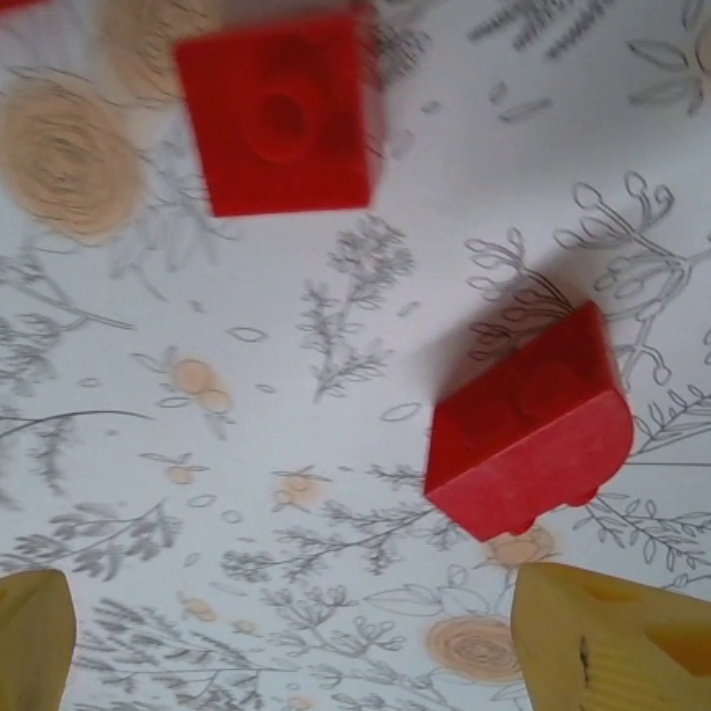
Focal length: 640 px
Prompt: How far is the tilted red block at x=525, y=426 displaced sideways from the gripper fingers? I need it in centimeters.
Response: 5 centimeters right

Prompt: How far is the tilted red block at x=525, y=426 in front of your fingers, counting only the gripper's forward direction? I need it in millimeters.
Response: 39 millimeters

